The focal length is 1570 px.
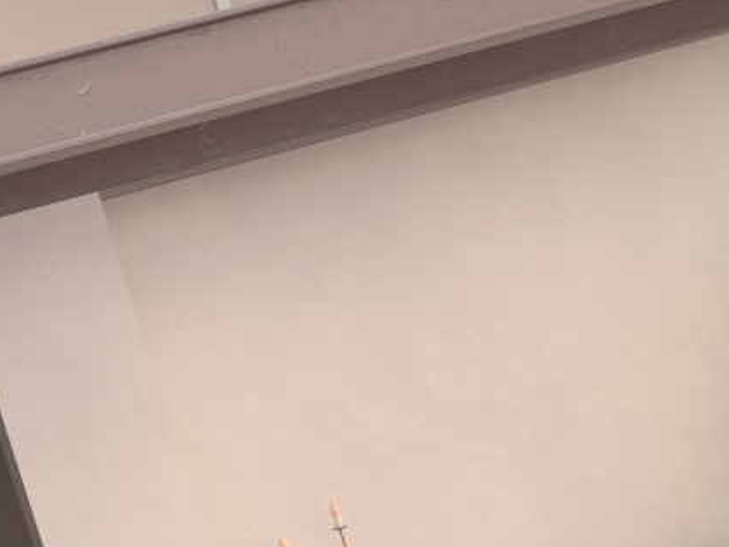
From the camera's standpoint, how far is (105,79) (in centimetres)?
356

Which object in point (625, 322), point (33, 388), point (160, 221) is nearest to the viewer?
point (33, 388)

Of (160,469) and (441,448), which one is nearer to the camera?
(160,469)

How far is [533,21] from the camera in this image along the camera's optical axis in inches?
150

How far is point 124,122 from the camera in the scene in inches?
140

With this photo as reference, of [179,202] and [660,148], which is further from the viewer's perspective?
[660,148]

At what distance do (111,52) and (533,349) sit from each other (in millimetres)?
1536

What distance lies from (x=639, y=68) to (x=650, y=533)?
4.32 ft

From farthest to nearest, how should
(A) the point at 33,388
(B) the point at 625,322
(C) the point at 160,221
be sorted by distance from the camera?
(B) the point at 625,322 → (C) the point at 160,221 → (A) the point at 33,388

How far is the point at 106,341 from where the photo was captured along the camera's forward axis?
3987 millimetres

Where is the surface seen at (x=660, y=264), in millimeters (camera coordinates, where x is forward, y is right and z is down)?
(4623, 841, -13)

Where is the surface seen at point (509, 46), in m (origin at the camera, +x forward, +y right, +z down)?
(4.58, 0.40, -0.61)

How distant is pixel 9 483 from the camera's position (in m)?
6.37

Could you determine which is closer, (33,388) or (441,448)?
(33,388)

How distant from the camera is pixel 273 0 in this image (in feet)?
12.0

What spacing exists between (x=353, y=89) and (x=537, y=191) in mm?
590

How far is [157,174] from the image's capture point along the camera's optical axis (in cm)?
426

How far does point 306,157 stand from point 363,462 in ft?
2.75

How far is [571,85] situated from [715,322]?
78 centimetres

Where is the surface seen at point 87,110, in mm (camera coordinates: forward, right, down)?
(3534, -604, -346)

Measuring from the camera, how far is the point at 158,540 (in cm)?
394

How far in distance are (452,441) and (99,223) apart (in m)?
1.14

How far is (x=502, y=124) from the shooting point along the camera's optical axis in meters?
4.56
